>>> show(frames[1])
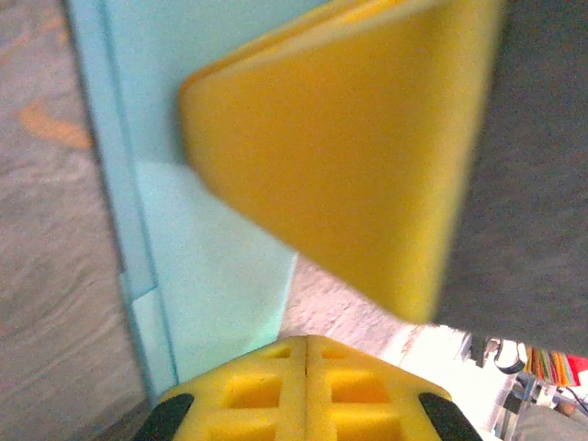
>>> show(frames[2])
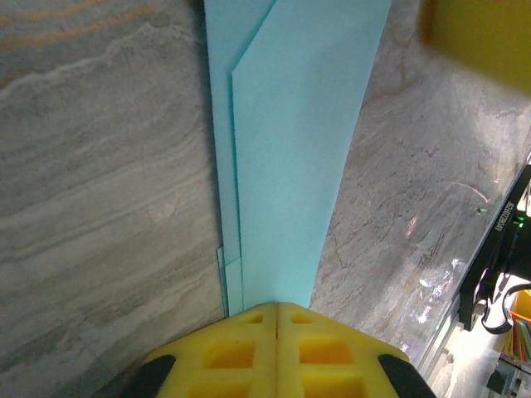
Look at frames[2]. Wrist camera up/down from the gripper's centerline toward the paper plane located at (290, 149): up
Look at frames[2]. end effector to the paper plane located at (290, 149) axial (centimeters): 1.2
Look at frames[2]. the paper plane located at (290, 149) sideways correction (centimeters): right: 0.4
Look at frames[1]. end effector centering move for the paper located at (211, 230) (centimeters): left: 1.7 / up: 4.1
